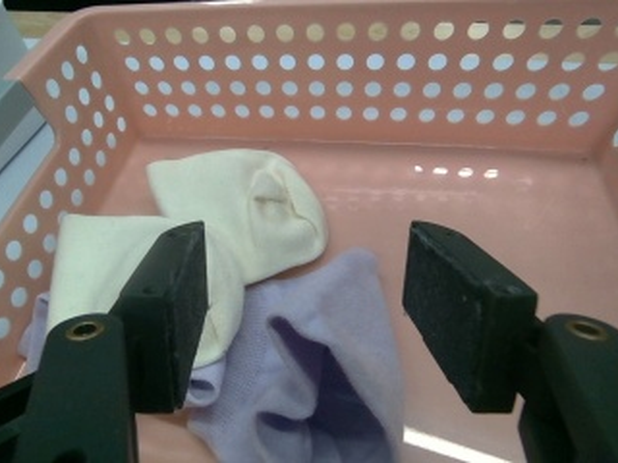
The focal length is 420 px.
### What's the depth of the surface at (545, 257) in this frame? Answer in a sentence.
Seen from the camera, the surface at (545, 257) lies at a depth of 20.3 cm.

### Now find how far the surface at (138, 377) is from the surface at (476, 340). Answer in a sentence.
The distance separating the surface at (476, 340) and the surface at (138, 377) is roughly 5.9 cm.

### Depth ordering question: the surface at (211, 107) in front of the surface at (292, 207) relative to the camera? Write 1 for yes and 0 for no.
0

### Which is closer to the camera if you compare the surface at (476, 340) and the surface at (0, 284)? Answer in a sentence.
Between the surface at (0, 284) and the surface at (476, 340), the nearer to the camera turns out to be the surface at (476, 340).

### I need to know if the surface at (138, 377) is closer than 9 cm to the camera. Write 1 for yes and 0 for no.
1

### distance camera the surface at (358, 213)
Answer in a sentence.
Seen from the camera, the surface at (358, 213) lies at a depth of 22.4 cm.

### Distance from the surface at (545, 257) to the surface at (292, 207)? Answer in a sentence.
Measured point to point, the surface at (292, 207) and the surface at (545, 257) are 12.0 cm apart.

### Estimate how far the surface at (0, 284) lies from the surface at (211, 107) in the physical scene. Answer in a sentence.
The real-world distance between the surface at (211, 107) and the surface at (0, 284) is approximately 14.5 cm.

